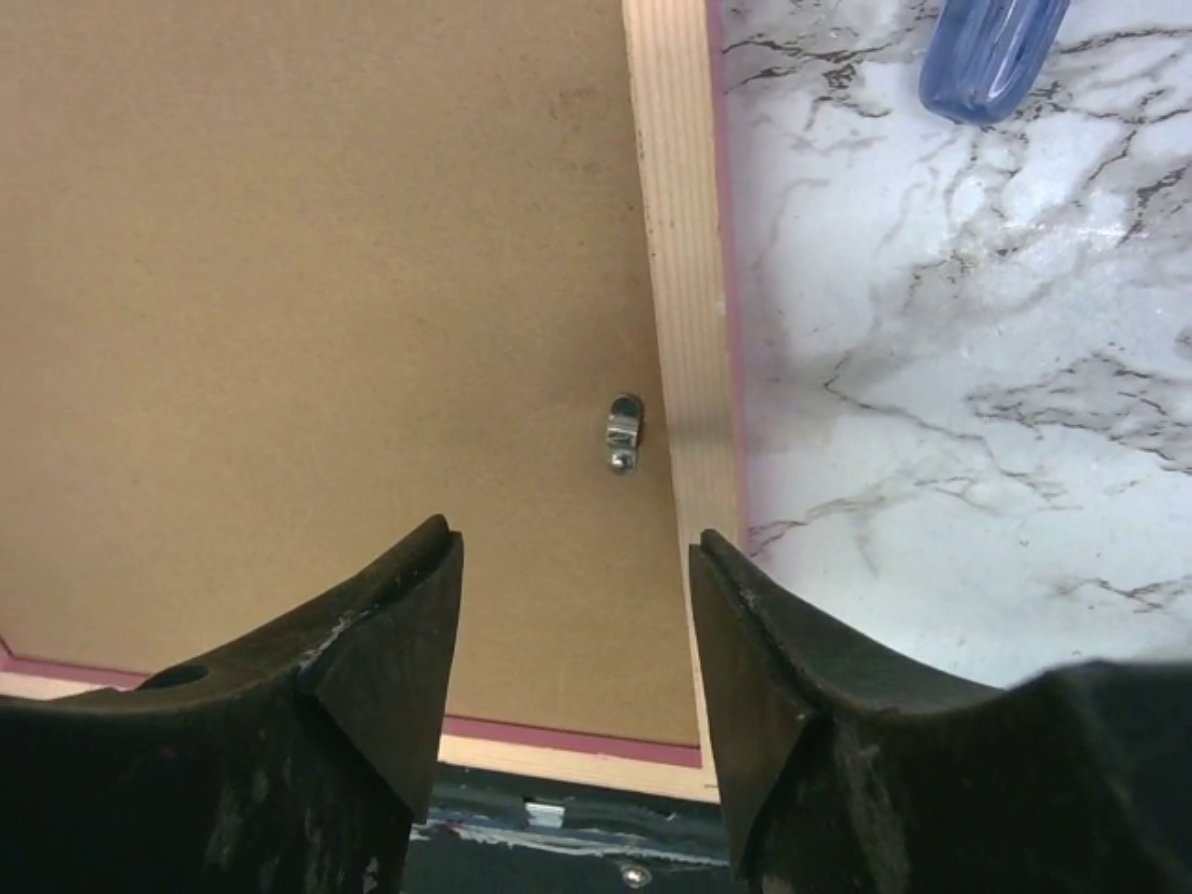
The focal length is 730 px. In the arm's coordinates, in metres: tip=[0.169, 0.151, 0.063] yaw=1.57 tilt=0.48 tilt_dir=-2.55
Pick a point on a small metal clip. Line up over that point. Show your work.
Small metal clip: at (623, 436)
Where the gripper would land: (630, 447)
Error right in the picture ≈ -0.001 m
Error up in the picture ≈ 0.004 m
Picture right, in the arm's axes = (cos(yaw), sin(yaw)) = (cos(1.57), sin(1.57)) = (0.001, 1.000)
Picture up, in the arm's axes = (-sin(yaw), cos(yaw)) = (-1.000, 0.001)
Move = error right × picture right + error up × picture up = -0.001 × (0.001, 1.000) + 0.004 × (-1.000, 0.001) = (-0.004, -0.001) m
Target = tip + move = (0.169, 0.151) + (-0.004, -0.001) = (0.165, 0.150) m
Length of the move = √((-0.004)² + (-0.001)²) = 0.004 m
Already lined up (within 0.02 m)? 0.004 < 0.02, so yes
